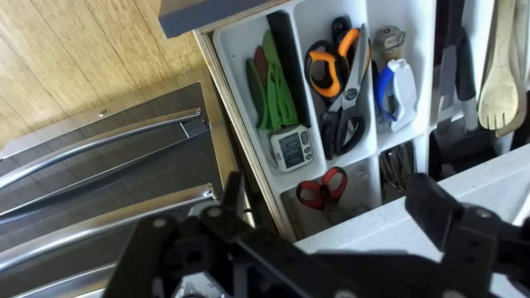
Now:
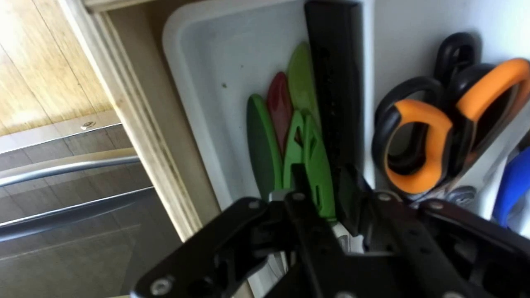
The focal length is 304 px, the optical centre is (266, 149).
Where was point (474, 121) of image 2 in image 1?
[344, 57]
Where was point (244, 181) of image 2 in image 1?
[248, 106]
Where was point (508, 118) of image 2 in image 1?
[356, 53]
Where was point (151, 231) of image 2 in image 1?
[184, 169]
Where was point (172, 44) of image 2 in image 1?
[216, 40]
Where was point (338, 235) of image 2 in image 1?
[299, 133]
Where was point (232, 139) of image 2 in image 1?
[240, 83]
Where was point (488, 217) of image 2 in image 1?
[372, 107]
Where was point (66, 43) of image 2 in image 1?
[72, 45]
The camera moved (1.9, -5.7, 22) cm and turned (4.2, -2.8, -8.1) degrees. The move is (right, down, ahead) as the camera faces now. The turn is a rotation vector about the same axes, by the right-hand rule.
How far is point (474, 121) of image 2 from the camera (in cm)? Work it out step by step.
Same point in image 1: (344, 57)
Lens distortion: small
Without the rotation = (344, 57) rotated by (-4.2, 2.8, 8.1) degrees = (369, 92)
Parallax in x = 369 - 474 = -105 px
Pixels from centre = 369 - 266 = 103 px
Depth = (focal length * move right - pixels from centre * move ahead) / parallax = (304 * 1.9 - 103 * 22) / (-105) = (577.6 - 2266) / (-105) = -1688.4 / (-105) = 16.1 cm
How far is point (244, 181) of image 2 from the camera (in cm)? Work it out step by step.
Same point in image 1: (248, 106)
Lens distortion: small
Without the rotation = (248, 106) rotated by (-4.2, 2.8, 8.1) degrees = (268, 127)
Parallax in y = 127 - 181 = -54 px
Pixels from centre = 127 - 149 = -22 px
Depth = (focal length * move down - pixels from centre * move ahead) / parallax = (304 * (-5.7) - (-22) * 22) / (-54) = (-1732.8 - (-484)) / (-54) = -1248.8 / (-54) = 23.1 cm
